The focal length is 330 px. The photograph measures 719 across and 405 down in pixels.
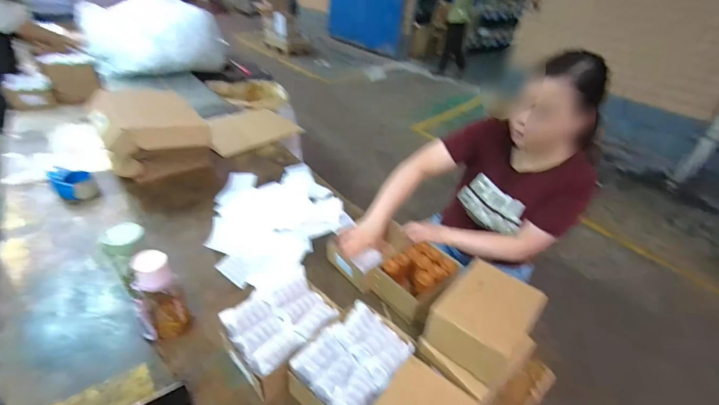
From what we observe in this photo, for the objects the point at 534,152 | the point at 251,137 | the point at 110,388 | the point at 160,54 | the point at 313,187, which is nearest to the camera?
the point at 110,388

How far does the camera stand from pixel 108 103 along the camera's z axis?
1401 mm

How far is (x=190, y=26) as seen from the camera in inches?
81.56

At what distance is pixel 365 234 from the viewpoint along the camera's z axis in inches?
34.91

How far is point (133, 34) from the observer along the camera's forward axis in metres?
2.021

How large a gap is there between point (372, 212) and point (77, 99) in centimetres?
164.6

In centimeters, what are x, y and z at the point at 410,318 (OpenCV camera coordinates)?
(12.0, 27.4, 77.9)

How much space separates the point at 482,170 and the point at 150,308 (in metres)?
0.868

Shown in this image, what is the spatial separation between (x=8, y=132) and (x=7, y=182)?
36.0 centimetres

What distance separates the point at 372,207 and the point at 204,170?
27.01 inches

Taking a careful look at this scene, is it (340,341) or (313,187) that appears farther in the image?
(313,187)

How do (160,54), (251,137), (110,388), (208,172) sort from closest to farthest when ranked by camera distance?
(110,388), (208,172), (251,137), (160,54)

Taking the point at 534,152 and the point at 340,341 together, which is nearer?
the point at 340,341

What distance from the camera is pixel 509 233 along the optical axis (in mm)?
932

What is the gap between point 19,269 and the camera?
842 millimetres

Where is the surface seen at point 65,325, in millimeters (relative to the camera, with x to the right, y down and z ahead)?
(-648, 272, 732)

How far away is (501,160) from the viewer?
90.3cm

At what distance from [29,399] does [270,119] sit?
129.7cm

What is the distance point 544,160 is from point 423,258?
0.395 metres

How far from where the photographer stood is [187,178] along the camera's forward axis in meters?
1.188

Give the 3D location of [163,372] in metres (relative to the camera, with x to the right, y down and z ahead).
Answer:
(-0.380, 0.330, 0.644)

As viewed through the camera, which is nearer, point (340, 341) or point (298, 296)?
point (340, 341)

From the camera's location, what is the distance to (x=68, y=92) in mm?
1574
